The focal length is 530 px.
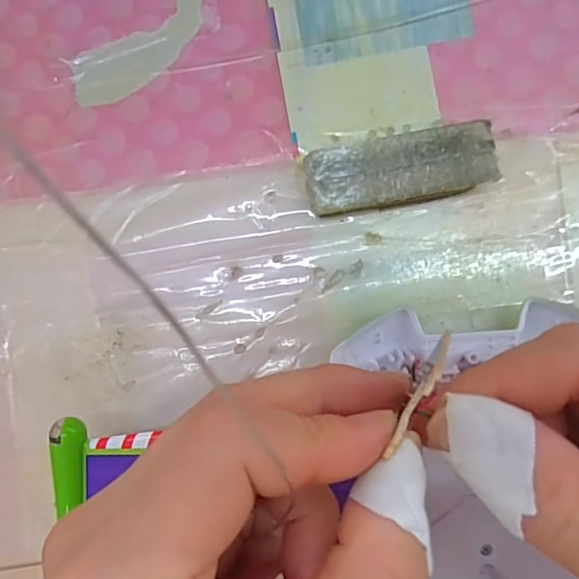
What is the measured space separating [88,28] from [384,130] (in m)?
0.128

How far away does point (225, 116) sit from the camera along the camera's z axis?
21.3 cm

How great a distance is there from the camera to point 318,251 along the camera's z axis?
0.208 m

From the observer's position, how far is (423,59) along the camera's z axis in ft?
0.690

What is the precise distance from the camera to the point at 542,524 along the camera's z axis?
0.104m

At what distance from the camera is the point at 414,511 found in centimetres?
11.0

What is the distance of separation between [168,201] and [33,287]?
6.3cm

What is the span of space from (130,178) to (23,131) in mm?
48

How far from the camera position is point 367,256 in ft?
0.678

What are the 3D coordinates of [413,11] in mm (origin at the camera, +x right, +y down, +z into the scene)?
(49, -111, 212)

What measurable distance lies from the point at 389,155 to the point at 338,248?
0.040 m

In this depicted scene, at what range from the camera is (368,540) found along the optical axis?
10.5 cm

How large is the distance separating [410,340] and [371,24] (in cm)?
12.7

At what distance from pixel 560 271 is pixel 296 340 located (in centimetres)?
10.5

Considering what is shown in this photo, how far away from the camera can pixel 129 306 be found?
0.207m

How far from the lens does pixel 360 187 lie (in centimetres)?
19.4

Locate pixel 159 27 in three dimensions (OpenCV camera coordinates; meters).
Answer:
(-0.053, -0.106, 0.216)

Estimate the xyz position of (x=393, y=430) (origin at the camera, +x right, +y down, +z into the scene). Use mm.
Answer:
(22, 30, 113)
